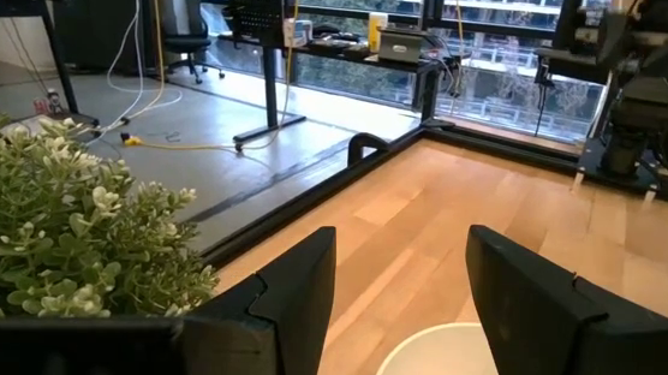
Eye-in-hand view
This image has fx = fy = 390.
Question: After a 3cm push forward along its pointing axis, is the end effector still shy of the small green potted plant at column 64, row 234? Reply YES or NO.
Answer: YES

Question: Does the small green potted plant at column 64, row 234 lie on the left-hand or right-hand side of the gripper?
Answer: left

